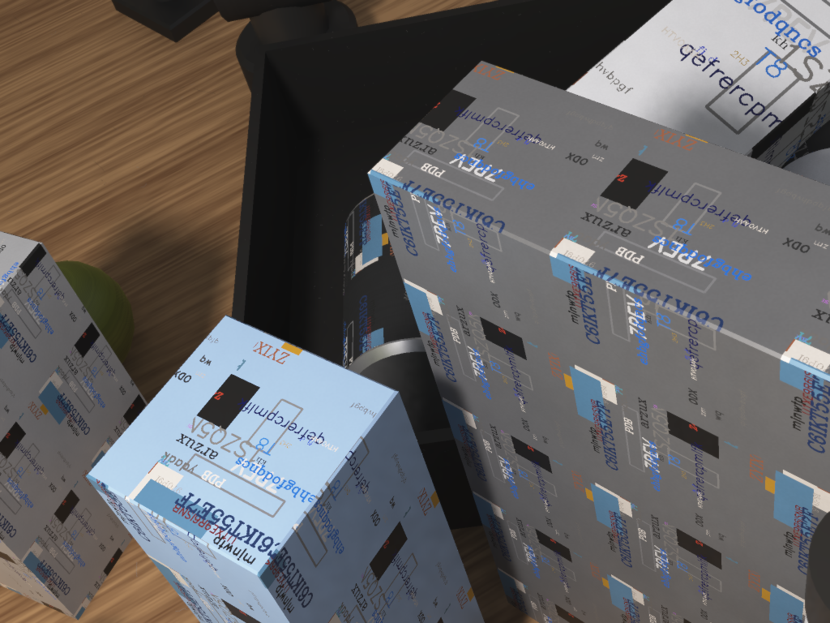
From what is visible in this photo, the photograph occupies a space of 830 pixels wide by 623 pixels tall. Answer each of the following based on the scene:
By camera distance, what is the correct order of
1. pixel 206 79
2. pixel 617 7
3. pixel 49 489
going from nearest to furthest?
1. pixel 49 489
2. pixel 617 7
3. pixel 206 79

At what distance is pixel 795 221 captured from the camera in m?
0.294

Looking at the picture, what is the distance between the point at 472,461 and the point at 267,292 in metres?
0.225

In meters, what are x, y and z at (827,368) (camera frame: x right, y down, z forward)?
(0.091, 0.013, 0.266)

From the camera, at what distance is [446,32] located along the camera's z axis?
710mm

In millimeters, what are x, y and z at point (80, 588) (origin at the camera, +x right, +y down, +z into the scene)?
(-161, 133, 579)

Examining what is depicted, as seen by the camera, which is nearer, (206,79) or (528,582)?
(528,582)

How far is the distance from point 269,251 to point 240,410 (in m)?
0.290

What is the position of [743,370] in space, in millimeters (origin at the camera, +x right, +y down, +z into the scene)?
(78, 14, 284)

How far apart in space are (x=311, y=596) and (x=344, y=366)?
0.221m

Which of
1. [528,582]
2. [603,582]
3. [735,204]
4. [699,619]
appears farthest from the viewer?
[528,582]

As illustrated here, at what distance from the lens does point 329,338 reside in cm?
66.0

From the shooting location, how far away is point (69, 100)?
33.64 inches

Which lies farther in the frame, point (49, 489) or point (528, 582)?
point (49, 489)

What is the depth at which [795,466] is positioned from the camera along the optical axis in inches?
11.77

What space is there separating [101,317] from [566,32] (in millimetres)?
315

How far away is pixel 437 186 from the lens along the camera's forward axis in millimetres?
327

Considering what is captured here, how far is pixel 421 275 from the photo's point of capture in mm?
361

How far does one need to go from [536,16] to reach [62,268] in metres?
0.306

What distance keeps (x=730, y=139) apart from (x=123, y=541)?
0.349 m

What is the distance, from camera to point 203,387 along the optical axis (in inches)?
14.97

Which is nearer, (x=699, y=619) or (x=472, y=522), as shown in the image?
(x=699, y=619)

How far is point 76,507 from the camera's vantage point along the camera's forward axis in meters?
0.562
